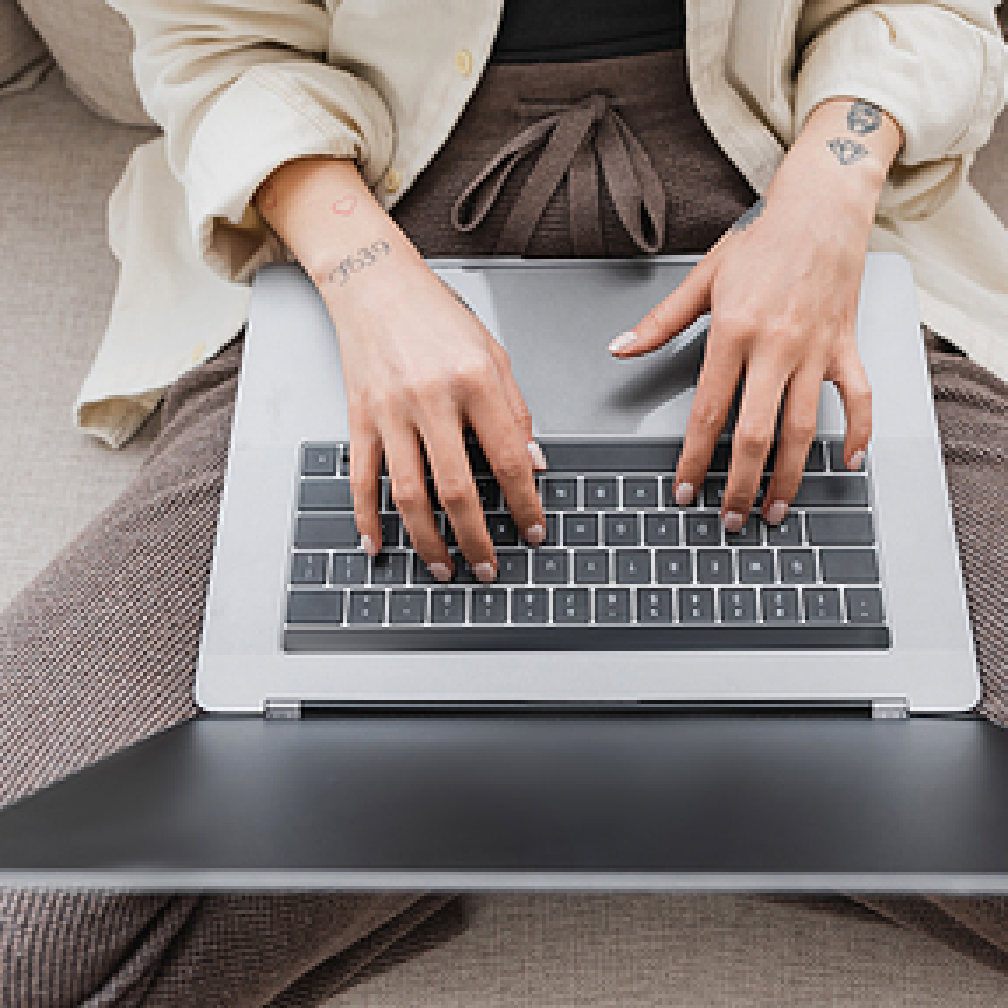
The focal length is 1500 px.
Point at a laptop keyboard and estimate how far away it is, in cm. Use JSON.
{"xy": [593, 565], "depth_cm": 70.1}
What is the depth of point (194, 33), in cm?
80.3
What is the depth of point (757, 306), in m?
0.72
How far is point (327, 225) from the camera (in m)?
0.79
